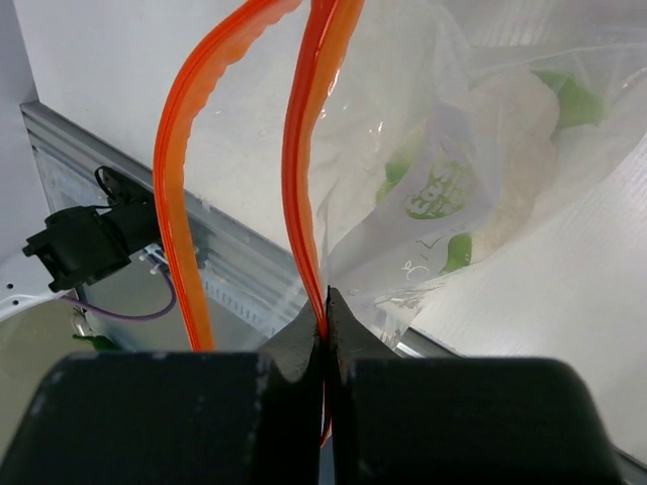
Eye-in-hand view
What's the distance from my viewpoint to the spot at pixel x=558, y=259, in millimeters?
Its depth is about 292 mm.
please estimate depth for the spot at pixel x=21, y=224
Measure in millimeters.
Maybe 694 mm.
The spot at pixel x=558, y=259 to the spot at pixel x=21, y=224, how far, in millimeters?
About 841 mm.
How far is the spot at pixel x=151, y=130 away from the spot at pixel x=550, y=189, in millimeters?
445 mm
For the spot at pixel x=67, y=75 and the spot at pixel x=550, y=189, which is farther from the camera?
The spot at pixel x=67, y=75 sits farther back.
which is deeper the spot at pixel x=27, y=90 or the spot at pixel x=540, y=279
I think the spot at pixel x=27, y=90.
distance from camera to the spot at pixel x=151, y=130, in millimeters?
The camera is 478 mm from the spot at pixel x=151, y=130.
